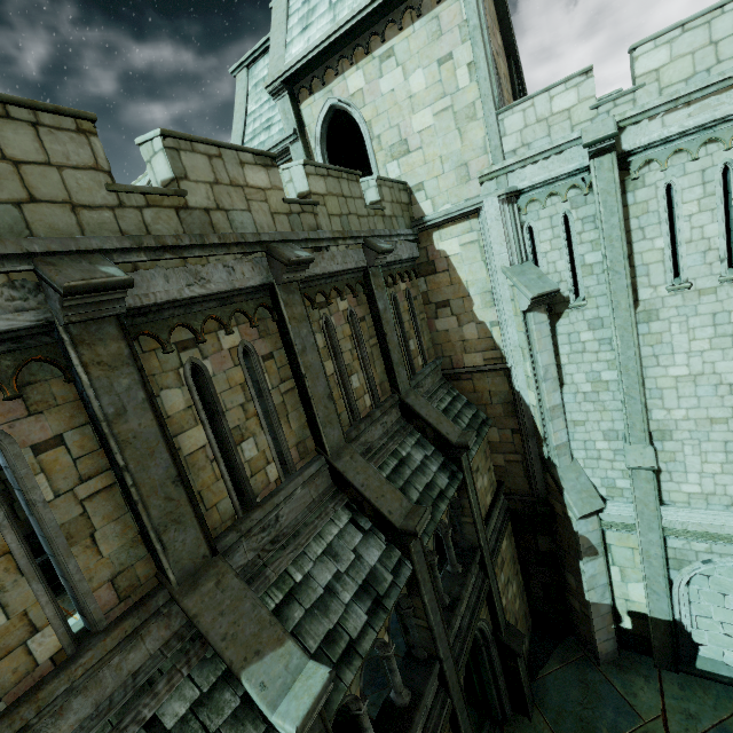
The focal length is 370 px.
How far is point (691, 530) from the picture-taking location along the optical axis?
984 cm

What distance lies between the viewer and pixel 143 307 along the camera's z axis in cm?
462

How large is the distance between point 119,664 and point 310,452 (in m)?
3.80

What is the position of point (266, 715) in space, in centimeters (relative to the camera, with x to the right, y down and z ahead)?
(-113, 393, 413)

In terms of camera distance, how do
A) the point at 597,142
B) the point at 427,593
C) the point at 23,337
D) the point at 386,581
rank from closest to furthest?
the point at 23,337, the point at 386,581, the point at 427,593, the point at 597,142

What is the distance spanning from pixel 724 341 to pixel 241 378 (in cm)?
1103

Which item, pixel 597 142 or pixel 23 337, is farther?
pixel 597 142

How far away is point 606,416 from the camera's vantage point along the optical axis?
10.5 m

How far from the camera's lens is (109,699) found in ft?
13.2

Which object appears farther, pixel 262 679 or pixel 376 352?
pixel 376 352

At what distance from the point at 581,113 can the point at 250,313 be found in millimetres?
9121

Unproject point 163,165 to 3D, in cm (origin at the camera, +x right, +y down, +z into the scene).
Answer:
(-286, -283, 516)

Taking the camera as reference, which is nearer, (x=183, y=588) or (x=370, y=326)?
(x=183, y=588)

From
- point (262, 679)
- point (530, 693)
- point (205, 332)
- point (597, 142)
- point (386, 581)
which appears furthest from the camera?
point (530, 693)

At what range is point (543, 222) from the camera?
1000 cm

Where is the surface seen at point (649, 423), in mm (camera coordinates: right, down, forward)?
(7716, 1543, 9977)

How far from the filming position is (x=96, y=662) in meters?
3.91

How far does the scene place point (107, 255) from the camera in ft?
13.9

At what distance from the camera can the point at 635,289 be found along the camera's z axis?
9422mm

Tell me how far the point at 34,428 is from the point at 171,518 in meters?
1.77

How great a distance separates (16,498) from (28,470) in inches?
134

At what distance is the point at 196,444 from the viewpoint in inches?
205

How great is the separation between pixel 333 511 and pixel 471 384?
713cm
